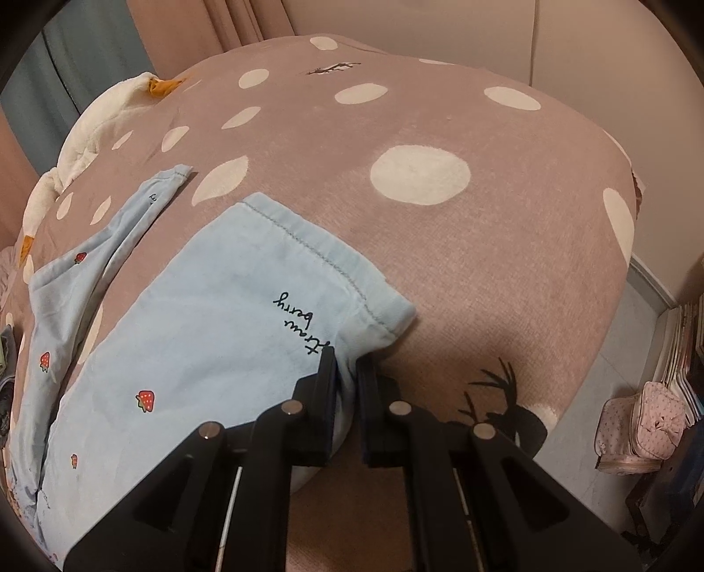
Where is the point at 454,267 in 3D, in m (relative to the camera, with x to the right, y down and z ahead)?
(0.048, -0.009, 0.121)

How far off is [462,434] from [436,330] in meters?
0.049

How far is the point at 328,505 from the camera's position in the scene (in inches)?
3.15

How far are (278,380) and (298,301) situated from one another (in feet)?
0.120

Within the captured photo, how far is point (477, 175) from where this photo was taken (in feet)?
0.488

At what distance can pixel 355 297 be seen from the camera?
0.115m

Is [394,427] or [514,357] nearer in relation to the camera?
[394,427]

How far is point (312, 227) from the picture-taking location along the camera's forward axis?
142 millimetres

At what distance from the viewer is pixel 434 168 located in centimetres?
15.8

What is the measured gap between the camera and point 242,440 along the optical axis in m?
0.064

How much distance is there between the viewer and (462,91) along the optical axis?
8.62 inches

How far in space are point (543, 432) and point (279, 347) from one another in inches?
4.79

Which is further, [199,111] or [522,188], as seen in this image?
[199,111]

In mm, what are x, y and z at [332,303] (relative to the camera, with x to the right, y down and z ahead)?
(-9, 7, 116)

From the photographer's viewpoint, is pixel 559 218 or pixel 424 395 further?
pixel 559 218

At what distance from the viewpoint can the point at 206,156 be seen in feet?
0.849

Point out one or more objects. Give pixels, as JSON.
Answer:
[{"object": "white plush", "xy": [101, 118]}, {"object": "pink bag", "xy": [637, 422]}]

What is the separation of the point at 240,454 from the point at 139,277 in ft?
0.622
